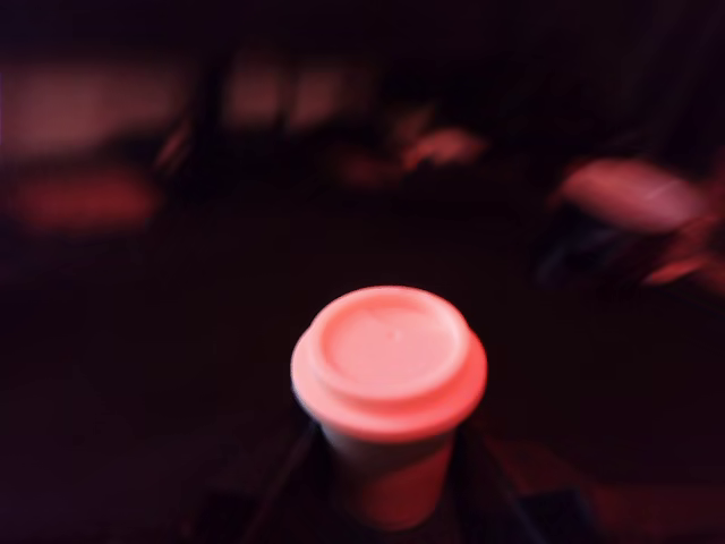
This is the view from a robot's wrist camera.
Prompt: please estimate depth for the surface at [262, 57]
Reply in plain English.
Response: It's roughly 0.456 m from the lens.

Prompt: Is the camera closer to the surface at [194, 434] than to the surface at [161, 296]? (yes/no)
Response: yes

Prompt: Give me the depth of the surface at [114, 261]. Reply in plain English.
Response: 0.346 m.

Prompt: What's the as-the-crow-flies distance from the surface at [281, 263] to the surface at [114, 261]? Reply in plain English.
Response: 0.112 m

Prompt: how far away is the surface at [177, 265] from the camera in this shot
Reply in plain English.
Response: I'd say 0.354 m.

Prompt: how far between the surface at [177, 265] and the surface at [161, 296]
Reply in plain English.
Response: roughly 0.034 m

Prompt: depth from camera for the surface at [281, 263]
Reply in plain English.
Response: Maybe 0.383 m.

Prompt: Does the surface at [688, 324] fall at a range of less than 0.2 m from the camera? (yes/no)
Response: no

